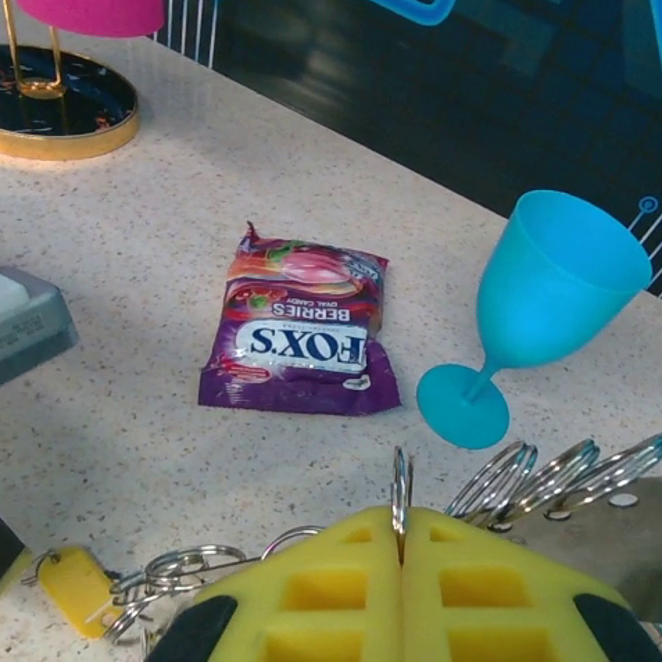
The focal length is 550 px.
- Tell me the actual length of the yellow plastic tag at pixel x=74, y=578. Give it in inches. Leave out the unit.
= 1.8
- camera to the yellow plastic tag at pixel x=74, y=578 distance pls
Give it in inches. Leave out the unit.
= 10.2
